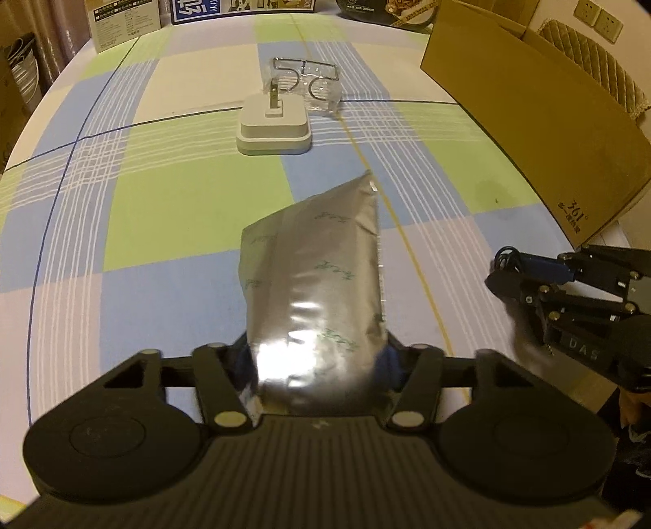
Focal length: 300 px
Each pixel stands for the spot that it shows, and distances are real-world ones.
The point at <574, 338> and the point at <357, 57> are 42.2 centimetres apart.
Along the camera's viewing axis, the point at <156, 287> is 17.4 centimetres out.
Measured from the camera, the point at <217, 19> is 41.0 centimetres away.
